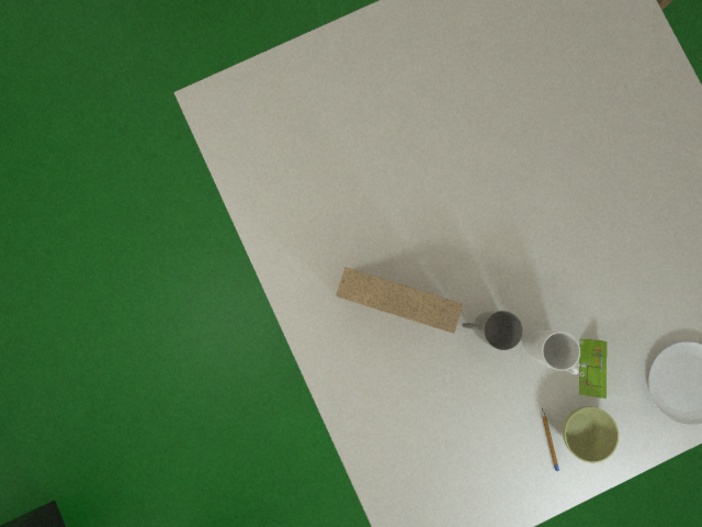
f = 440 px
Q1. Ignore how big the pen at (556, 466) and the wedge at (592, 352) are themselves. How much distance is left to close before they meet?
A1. 86mm

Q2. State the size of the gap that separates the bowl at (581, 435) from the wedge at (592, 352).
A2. 27mm

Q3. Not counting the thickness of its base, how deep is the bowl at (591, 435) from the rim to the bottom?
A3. 46mm

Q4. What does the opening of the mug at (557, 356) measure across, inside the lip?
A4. 71mm

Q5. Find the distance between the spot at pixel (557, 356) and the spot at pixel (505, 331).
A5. 118mm

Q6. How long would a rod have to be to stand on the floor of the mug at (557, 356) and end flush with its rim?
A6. 90mm

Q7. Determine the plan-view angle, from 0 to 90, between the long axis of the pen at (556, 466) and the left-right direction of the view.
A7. 78°

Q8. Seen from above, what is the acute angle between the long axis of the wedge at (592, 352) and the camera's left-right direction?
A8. 87°

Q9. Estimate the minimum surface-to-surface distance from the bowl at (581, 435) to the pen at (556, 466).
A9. 25mm

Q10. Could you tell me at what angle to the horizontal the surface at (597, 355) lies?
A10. 37°

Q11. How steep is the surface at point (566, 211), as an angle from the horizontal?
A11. 0°

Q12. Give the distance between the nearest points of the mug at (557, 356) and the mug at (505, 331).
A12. 40mm

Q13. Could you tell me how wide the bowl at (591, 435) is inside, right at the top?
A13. 106mm

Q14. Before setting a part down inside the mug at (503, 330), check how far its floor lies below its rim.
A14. 79mm

